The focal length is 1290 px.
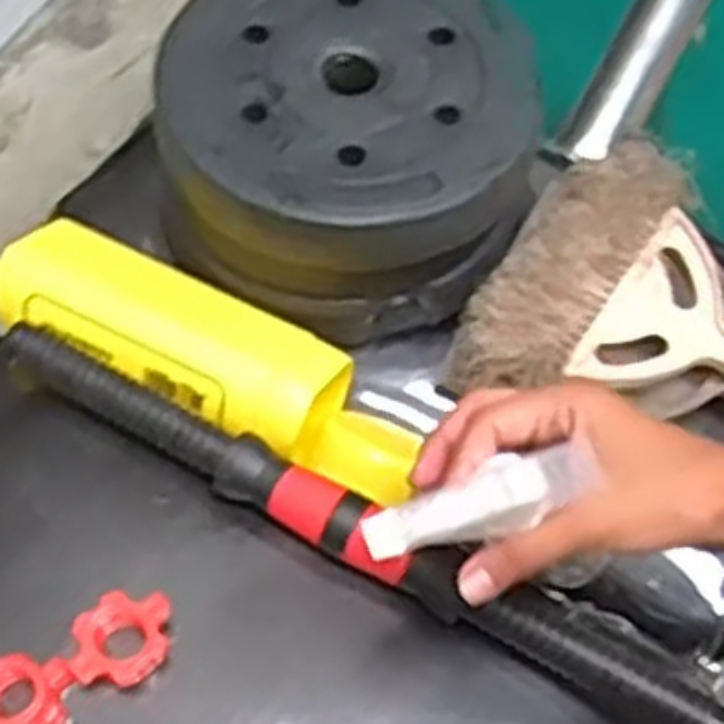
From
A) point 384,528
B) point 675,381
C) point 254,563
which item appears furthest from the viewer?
point 675,381

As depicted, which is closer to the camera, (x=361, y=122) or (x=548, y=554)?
(x=548, y=554)

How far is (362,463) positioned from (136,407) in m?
0.115

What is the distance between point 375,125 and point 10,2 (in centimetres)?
174.1

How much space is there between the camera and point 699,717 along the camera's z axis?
55.8 centimetres

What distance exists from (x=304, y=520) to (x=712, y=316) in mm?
244

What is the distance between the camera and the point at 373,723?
63.1 centimetres

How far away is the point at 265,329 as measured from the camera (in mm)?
661

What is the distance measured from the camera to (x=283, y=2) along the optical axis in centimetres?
69.4

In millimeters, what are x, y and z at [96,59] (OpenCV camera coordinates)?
(-306, -344, 1550)

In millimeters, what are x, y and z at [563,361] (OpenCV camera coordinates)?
(102, 0, 658)

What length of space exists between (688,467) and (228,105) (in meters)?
0.293

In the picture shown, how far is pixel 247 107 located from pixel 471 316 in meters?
0.149

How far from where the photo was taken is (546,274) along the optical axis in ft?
2.226

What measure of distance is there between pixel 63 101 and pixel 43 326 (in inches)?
36.11

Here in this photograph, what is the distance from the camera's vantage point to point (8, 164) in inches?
57.78

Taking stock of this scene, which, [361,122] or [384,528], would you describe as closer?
[384,528]

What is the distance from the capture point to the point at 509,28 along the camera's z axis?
0.690 meters

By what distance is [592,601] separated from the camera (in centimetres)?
65.1

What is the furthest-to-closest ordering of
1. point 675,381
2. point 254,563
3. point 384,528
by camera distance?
point 675,381 → point 254,563 → point 384,528

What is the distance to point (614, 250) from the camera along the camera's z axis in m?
0.695

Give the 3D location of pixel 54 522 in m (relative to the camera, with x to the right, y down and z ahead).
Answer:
(-0.154, 0.080, 0.639)
